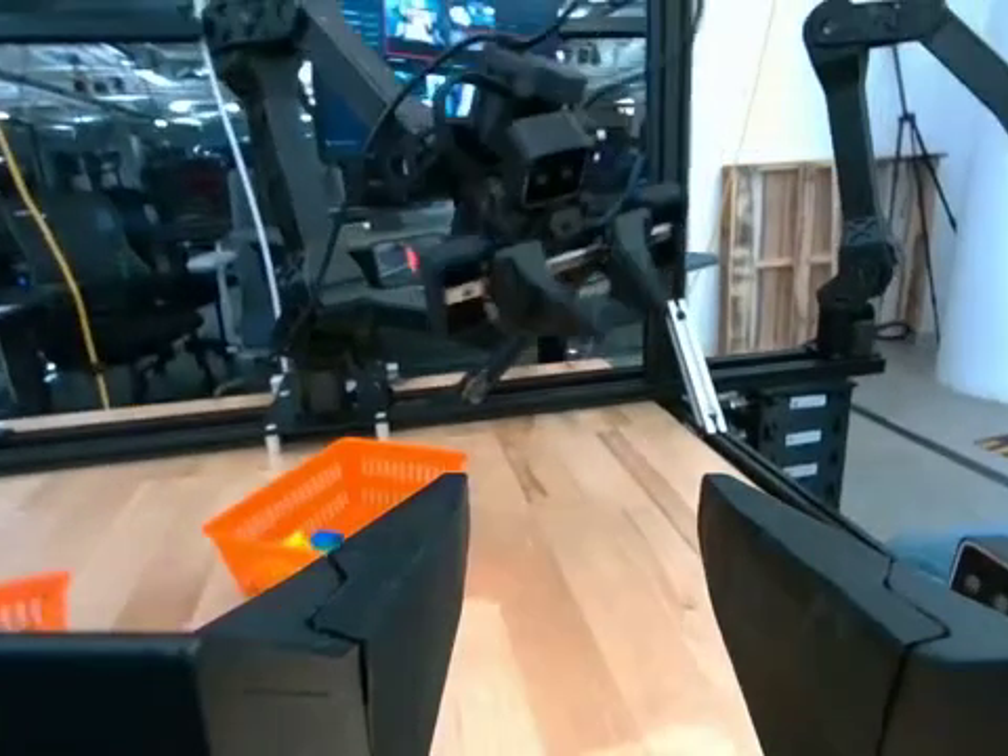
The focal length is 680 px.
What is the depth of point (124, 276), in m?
2.763
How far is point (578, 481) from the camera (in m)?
0.590
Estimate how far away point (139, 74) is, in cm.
295.5
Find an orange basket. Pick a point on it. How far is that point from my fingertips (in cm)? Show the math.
Where the fingertips would meet: pixel (581, 504), depth ≈ 11.0 cm
Orange basket: pixel (347, 486), depth ≈ 54.3 cm
Forward = object depth - fingertip depth = 54.3 - 11.0 = 43.3 cm
Right of the fingertips ≈ -14.7 cm
Down from the fingertips ≈ 6.1 cm
Total distance = √(forward² + right² + down²) = √(43.3² + (-14.7)² + 6.1²) = 46.1 cm
